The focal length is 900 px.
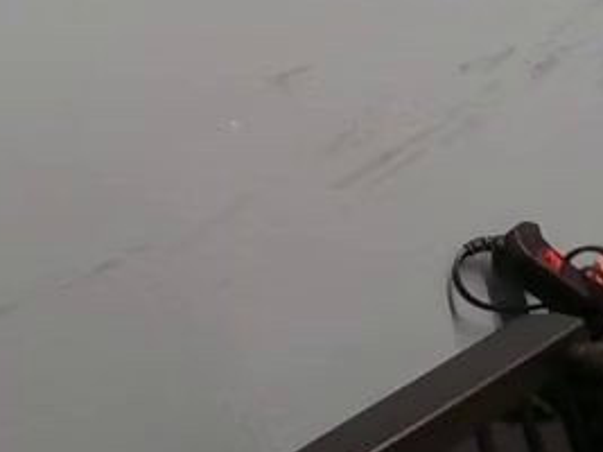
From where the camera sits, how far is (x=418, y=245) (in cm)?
49.3

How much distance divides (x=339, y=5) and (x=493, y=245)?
15.4 cm

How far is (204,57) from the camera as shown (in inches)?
16.29

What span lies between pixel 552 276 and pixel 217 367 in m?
0.180

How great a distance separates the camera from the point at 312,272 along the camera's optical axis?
46.0 centimetres

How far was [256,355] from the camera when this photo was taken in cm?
45.0

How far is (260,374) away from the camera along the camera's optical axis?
17.82 inches

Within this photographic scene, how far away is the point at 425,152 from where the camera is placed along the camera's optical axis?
0.487 m

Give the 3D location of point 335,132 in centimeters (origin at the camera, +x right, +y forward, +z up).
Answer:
(1.5, 45.6, 4.6)

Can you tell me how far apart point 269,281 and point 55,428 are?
0.416 feet

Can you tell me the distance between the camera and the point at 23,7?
0.368 m

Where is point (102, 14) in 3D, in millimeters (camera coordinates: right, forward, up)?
(-86, 385, 92)

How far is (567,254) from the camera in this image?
0.543 metres

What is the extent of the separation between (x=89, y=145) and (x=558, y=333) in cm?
22.4

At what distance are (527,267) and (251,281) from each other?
14.9cm

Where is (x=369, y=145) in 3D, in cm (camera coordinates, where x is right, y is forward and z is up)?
(3.3, 46.8, 4.0)

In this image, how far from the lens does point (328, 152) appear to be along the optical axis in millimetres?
455

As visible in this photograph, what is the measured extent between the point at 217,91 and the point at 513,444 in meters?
0.210
